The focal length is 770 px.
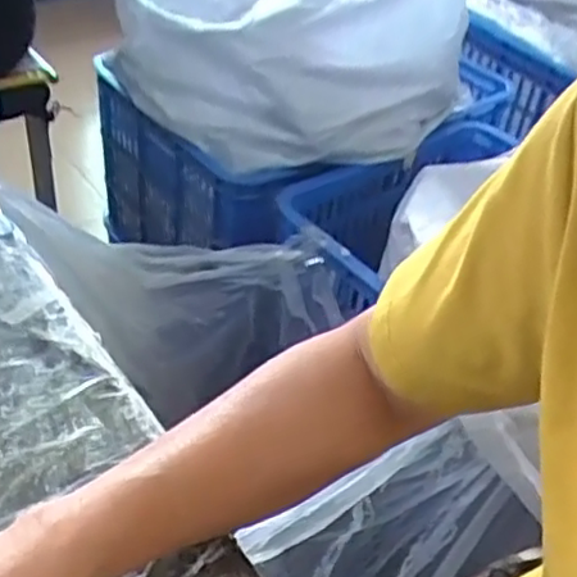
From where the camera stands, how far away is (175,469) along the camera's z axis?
13.58 inches

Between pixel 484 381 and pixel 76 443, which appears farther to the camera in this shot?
pixel 76 443

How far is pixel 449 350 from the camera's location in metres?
0.340

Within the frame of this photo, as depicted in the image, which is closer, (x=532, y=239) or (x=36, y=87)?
(x=532, y=239)

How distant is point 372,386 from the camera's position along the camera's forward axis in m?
0.411

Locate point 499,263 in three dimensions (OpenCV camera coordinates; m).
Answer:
(0.085, -0.010, 0.310)

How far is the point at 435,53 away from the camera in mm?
965

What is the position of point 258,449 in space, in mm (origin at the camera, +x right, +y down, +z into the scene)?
(-14, 77, 365)

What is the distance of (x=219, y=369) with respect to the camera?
3.296 feet

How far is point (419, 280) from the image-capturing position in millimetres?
362

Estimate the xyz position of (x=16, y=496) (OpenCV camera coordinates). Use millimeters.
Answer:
(-144, 110, 408)

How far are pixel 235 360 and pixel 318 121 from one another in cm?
32.5

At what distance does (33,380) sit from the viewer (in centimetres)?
46.5

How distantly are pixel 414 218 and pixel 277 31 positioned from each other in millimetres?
349

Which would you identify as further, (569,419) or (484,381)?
(484,381)

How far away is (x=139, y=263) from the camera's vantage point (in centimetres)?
83.6

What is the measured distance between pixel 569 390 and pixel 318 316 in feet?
2.145

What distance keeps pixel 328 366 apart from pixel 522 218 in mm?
146

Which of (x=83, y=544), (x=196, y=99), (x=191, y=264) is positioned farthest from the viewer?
(x=196, y=99)

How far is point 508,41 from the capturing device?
5.052 ft

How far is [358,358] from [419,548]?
0.411 m

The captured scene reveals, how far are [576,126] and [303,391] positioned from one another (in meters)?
0.190

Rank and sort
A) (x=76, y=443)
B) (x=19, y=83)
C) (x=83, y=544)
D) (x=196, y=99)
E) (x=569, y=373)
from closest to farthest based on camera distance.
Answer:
(x=569, y=373), (x=83, y=544), (x=76, y=443), (x=196, y=99), (x=19, y=83)
